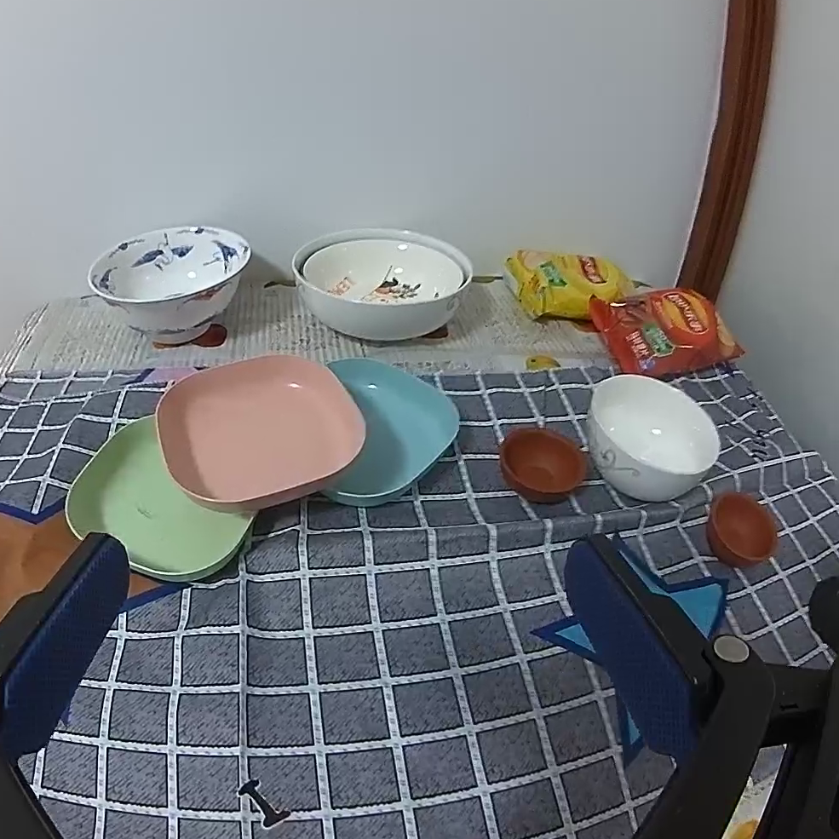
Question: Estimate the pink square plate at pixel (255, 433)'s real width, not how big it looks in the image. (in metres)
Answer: 0.144 m

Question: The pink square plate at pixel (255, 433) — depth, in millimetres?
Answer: Close to 398 mm.

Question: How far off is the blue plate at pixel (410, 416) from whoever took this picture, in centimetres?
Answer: That's 45.3 cm.

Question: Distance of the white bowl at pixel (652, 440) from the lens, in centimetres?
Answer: That's 41.1 cm.

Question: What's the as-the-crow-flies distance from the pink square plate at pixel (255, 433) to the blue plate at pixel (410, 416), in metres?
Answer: Close to 0.137 m.

